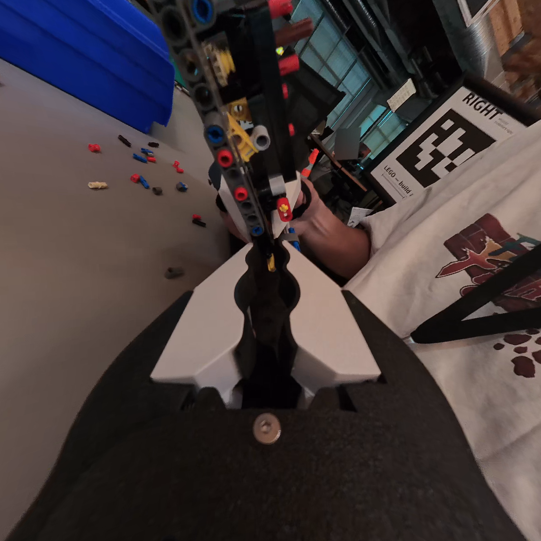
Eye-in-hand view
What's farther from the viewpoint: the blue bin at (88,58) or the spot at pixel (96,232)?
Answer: the blue bin at (88,58)
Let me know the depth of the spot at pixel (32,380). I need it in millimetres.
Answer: roughly 115 millimetres
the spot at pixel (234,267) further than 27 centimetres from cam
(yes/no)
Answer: no
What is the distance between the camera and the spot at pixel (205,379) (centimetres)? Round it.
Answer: roughly 6 centimetres
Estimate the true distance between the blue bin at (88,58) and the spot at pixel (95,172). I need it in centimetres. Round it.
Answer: roughly 15 centimetres
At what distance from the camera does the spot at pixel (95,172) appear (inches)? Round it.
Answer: roughly 9 inches
